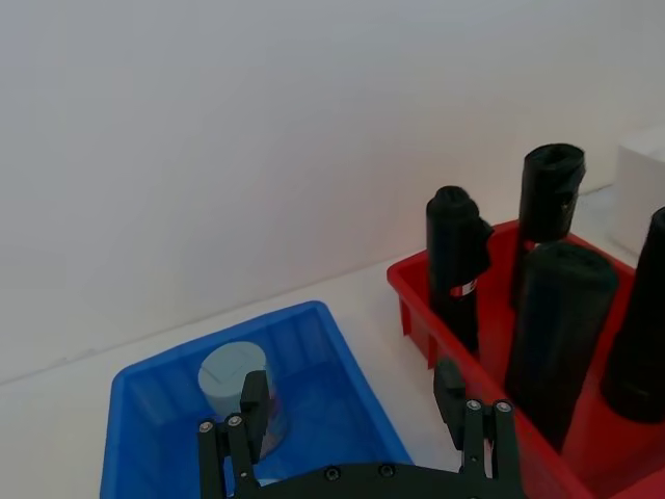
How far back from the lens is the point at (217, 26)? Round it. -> 32 centimeters
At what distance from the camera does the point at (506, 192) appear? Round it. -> 51 centimeters
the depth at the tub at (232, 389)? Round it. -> 26 centimeters
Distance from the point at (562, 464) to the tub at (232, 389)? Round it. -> 19 centimeters
